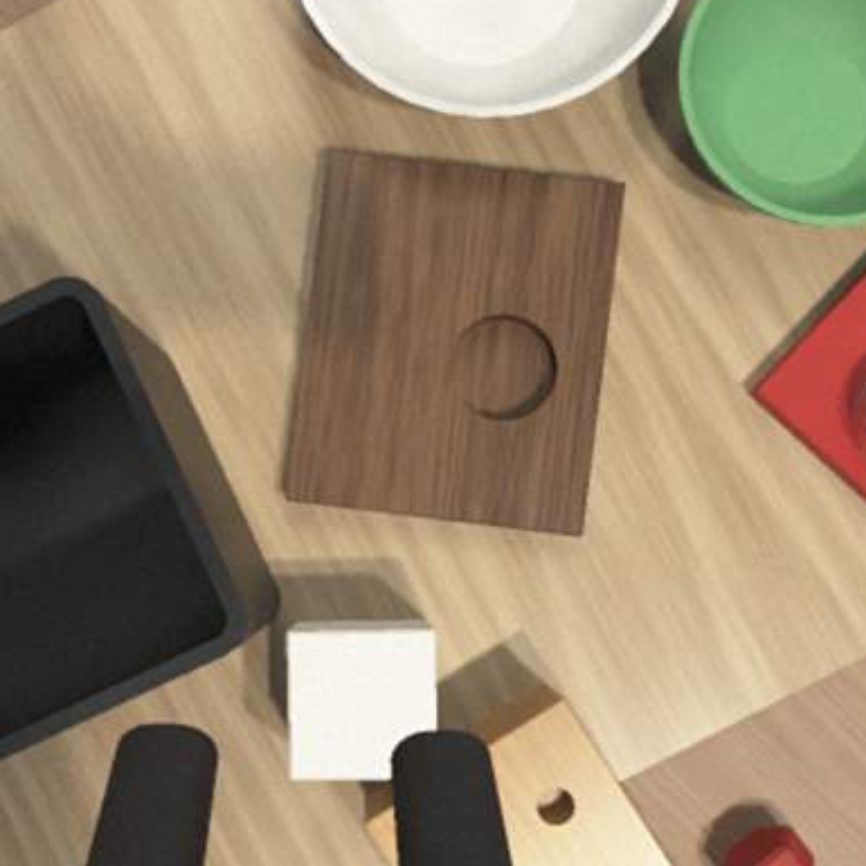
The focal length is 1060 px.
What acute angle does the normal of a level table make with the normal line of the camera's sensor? 7°.
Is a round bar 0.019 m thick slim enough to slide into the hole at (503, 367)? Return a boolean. True
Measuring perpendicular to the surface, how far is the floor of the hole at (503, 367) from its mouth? 0.009 m.
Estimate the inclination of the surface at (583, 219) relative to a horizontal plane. 0°.
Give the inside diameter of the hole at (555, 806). 0.012 m.
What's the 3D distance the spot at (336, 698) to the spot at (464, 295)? 0.141 m.
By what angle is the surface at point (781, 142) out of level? 0°.
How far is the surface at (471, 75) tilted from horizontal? 36°.
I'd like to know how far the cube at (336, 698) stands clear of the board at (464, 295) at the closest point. 0.035 m.
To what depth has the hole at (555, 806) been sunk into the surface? 0.010 m.
